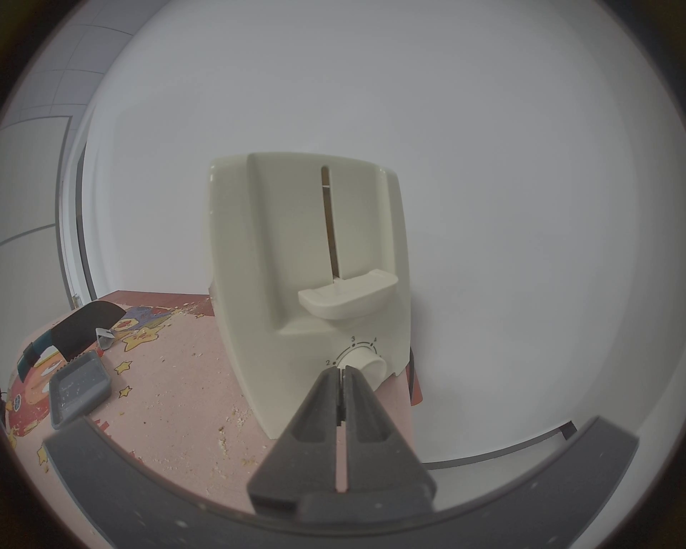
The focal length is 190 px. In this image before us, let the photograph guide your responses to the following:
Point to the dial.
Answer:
[362, 366]

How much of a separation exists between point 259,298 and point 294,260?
23 millimetres

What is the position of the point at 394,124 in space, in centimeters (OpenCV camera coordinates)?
(8.3, -23.7, 24.1)

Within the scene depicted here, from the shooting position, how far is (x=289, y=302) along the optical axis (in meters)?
0.083

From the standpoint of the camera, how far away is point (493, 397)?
31.3cm

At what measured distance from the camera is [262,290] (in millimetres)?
75

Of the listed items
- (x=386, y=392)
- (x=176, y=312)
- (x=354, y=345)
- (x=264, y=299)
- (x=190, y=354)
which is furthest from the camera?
(x=176, y=312)

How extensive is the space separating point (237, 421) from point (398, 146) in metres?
0.381

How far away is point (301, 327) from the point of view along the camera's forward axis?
0.280ft

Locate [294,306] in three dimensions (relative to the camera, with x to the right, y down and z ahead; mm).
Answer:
(-22, 16, 84)

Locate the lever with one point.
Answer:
[347, 292]

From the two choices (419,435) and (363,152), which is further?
(419,435)

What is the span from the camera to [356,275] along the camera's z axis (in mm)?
105

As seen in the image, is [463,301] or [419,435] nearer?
[463,301]

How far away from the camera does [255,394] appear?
0.262ft

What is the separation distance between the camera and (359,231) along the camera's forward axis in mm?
103

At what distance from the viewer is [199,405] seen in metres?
0.112

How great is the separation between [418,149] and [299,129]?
20.3 cm

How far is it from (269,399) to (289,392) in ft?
0.037
